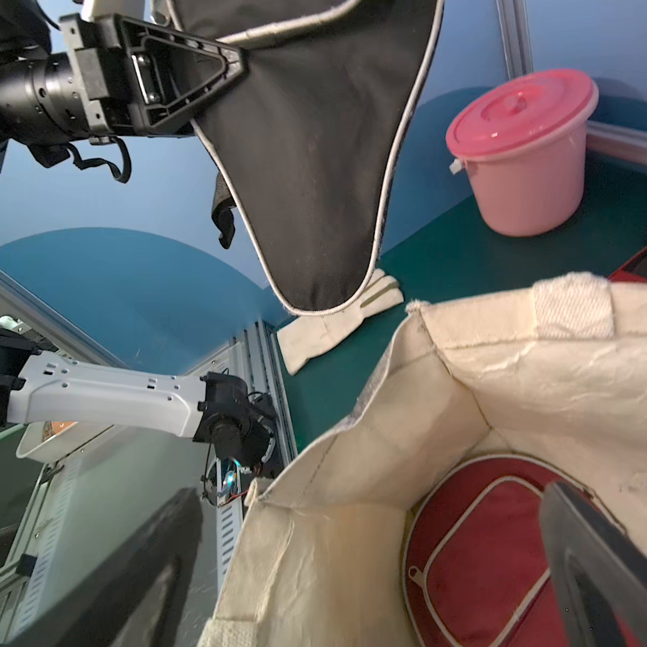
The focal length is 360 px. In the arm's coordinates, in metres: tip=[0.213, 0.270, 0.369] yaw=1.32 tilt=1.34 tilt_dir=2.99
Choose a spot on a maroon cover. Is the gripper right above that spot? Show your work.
Maroon cover: pixel (472, 548)
Where the gripper would land: below the image
Error right in the image ≈ -0.015 m
Error up in the image ≈ 0.090 m
Image right, in the arm's axes = (cos(yaw), sin(yaw)) = (cos(1.32), sin(1.32)) = (0.248, 0.969)
Image up, in the arm's axes = (-sin(yaw), cos(yaw)) = (-0.969, 0.248)
Move = error right * image right + error up * image up = -0.015 * (0.248, 0.969) + 0.090 * (-0.969, 0.248) = (-0.091, 0.008) m
Target = tip + move = (0.213, 0.270) + (-0.091, 0.008) = (0.122, 0.278) m
Length of the move = sqrt((-0.091)^2 + 0.008^2) = 0.091 m
Lined up (within 0.02 m)? 0.091 >= 0.02, so no
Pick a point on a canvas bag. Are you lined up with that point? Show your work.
Canvas bag: pixel (568, 381)
Where the gripper would land: below the image
Error right in the image ≈ 0.090 m
Error up in the image ≈ 0.109 m
Image right, in the arm's axes = (cos(yaw), sin(yaw)) = (cos(1.32), sin(1.32)) = (0.248, 0.969)
Image up, in the arm's axes = (-sin(yaw), cos(yaw)) = (-0.969, 0.248)
Move = error right * image right + error up * image up = 0.090 * (0.248, 0.969) + 0.109 * (-0.969, 0.248) = (-0.083, 0.114) m
Target = tip + move = (0.213, 0.270) + (-0.083, 0.114) = (0.130, 0.384) m
Length of the move = sqrt((-0.083)^2 + 0.114^2) = 0.141 m
Lined up (within 0.02 m)? 0.141 >= 0.02, so no
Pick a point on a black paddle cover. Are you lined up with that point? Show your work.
Black paddle cover: pixel (321, 167)
Where the gripper would land: below the image
Error right in the image ≈ -0.022 m
Error up in the image ≈ 0.209 m
Image right, in the arm's axes = (cos(yaw), sin(yaw)) = (cos(1.32), sin(1.32)) = (0.248, 0.969)
Image up, in the arm's axes = (-sin(yaw), cos(yaw)) = (-0.969, 0.248)
Move = error right * image right + error up * image up = -0.022 * (0.248, 0.969) + 0.209 * (-0.969, 0.248) = (-0.208, 0.031) m
Target = tip + move = (0.213, 0.270) + (-0.208, 0.031) = (0.005, 0.301) m
Length of the move = sqrt((-0.208)^2 + 0.031^2) = 0.210 m
Lined up (within 0.02 m)? 0.210 >= 0.02, so no
